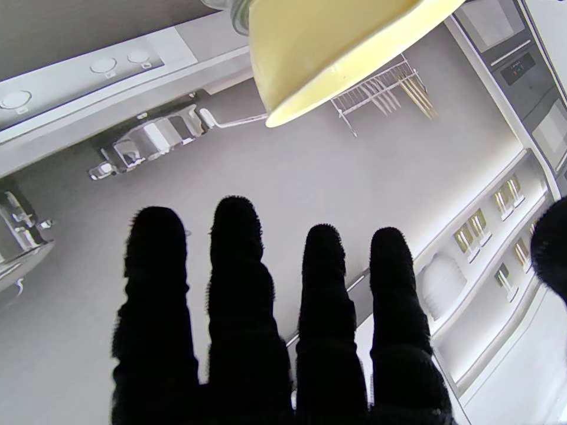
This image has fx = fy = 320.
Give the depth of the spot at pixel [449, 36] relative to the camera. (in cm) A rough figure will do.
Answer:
65 cm.
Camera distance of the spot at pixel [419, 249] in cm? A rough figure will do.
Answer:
53 cm.
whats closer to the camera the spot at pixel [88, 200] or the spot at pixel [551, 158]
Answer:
The spot at pixel [88, 200].
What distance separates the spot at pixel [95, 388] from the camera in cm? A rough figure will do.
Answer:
36 cm.
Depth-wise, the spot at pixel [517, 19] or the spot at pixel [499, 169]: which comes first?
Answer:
The spot at pixel [499, 169].
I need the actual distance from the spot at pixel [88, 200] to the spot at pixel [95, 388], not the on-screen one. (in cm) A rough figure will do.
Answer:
21 cm.
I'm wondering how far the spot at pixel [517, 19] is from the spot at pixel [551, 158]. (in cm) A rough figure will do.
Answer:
38 cm.
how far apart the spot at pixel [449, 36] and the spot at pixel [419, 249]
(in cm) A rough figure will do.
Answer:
46 cm.
